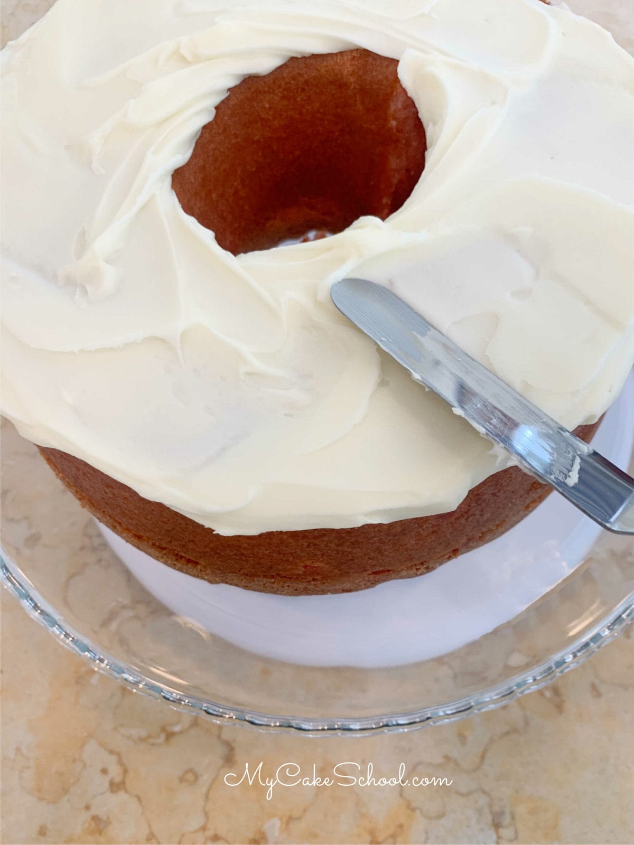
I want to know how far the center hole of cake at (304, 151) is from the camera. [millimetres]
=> 346 mm from the camera.
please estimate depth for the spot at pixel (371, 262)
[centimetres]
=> Maybe 27.8 cm.
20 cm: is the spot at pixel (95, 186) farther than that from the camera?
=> yes
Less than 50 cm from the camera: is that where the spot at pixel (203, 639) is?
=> yes
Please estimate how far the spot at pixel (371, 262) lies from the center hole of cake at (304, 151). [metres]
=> Around 0.089 m, point to point.
